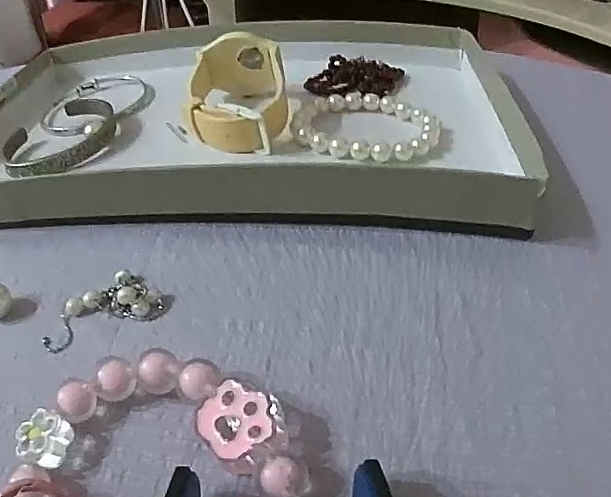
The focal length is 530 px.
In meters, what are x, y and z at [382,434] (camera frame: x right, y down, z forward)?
(0.021, 0.048, 0.132)

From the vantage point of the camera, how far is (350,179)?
0.183m

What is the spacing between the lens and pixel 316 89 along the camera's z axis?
0.294m

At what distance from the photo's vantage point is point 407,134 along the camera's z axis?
0.255 metres

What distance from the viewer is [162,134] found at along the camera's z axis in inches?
10.40

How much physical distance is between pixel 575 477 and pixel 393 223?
112 mm

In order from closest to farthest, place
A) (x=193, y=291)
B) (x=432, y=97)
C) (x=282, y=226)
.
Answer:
(x=193, y=291)
(x=282, y=226)
(x=432, y=97)

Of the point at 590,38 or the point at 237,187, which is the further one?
the point at 590,38

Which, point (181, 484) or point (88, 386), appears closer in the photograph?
point (181, 484)

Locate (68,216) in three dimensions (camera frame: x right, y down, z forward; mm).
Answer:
(-99, -17, 206)

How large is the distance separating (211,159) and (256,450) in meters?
0.154

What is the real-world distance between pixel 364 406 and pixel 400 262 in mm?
61

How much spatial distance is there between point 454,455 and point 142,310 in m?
0.107

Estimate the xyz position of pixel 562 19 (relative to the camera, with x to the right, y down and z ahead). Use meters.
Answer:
(0.318, -0.300, 0.559)

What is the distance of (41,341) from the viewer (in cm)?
16.0

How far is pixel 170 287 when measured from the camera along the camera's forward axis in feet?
0.582

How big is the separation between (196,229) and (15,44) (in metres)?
0.603

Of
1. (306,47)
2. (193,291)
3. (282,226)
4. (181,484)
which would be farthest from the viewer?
(306,47)

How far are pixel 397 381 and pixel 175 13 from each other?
0.647 m

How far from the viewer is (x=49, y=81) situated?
0.335 metres

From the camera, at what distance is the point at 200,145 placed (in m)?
0.251

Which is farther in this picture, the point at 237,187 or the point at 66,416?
the point at 237,187

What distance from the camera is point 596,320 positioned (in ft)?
0.531
